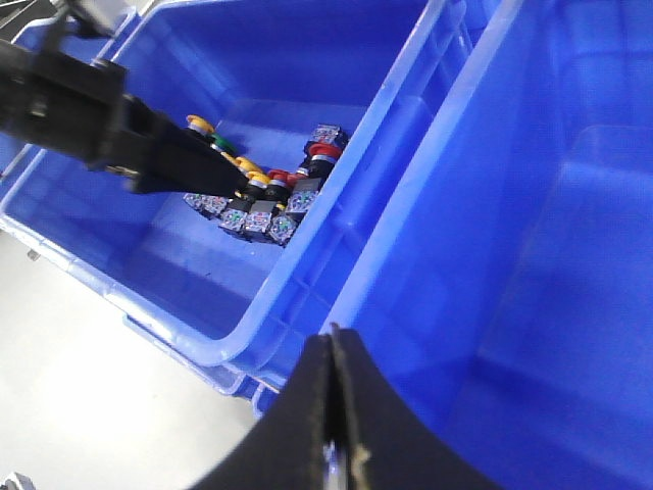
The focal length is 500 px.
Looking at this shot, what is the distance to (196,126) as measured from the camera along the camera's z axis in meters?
0.637

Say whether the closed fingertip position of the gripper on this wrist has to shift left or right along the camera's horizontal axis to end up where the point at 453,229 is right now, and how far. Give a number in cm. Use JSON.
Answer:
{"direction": "right", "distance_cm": 7.7}

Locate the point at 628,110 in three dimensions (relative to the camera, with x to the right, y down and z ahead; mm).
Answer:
(236, -95, 393)

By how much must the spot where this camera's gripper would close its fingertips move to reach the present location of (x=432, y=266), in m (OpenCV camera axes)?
(0.062, -0.012, 0.182)

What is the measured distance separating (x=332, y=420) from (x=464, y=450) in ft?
0.951

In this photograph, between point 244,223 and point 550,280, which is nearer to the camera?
point 550,280

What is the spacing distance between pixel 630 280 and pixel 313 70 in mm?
376

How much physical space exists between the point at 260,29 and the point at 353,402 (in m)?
0.527

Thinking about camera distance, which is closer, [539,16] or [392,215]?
[392,215]

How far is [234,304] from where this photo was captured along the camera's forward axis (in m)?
0.522

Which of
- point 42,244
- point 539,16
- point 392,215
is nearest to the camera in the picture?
point 392,215

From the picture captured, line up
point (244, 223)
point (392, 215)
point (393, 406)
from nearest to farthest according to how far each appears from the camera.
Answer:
point (393, 406) → point (392, 215) → point (244, 223)

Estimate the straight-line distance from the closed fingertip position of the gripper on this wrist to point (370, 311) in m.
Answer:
0.147

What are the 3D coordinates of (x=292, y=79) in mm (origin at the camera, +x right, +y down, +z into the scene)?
(-37, -184, 603)

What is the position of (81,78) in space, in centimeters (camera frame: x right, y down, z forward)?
(-14.6, -9.4, 30.6)

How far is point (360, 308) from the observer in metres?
0.255

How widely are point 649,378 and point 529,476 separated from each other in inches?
3.86

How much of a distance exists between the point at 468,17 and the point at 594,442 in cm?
30.5

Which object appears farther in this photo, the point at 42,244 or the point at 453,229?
the point at 42,244

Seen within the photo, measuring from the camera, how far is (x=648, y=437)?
0.997 feet

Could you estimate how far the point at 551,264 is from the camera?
38.4cm

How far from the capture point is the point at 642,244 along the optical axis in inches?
14.22

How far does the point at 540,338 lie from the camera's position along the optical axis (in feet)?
1.183

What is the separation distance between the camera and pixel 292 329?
30.6 cm

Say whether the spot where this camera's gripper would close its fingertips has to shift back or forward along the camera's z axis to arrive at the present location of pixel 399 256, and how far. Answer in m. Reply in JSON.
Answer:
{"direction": "forward", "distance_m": 0.155}

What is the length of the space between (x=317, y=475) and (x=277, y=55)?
1.846 feet

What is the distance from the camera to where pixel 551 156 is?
40.0 centimetres
